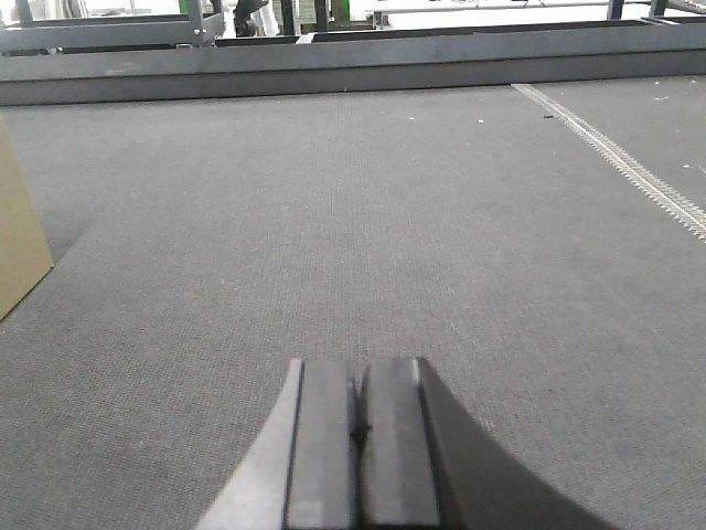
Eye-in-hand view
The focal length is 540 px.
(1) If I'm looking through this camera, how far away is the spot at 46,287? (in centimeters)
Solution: 41.2 cm
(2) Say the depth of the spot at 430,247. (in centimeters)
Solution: 43.8 cm
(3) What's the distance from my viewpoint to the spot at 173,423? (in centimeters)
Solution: 28.4 cm
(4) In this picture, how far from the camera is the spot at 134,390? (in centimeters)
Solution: 30.7 cm
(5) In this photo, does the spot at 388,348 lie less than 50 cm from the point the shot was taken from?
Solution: yep
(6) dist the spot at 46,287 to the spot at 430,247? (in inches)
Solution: 11.6 in
